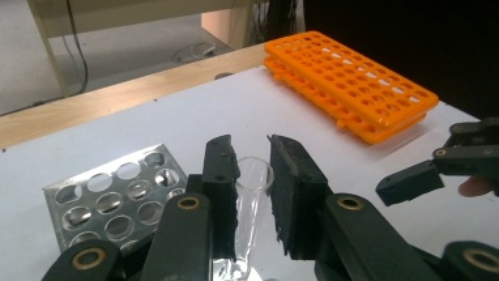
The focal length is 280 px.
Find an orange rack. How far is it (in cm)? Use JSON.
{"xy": [375, 101], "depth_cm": 36.9}
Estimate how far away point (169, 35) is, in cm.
216.1
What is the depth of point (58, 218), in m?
0.199
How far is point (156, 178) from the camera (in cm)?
22.8
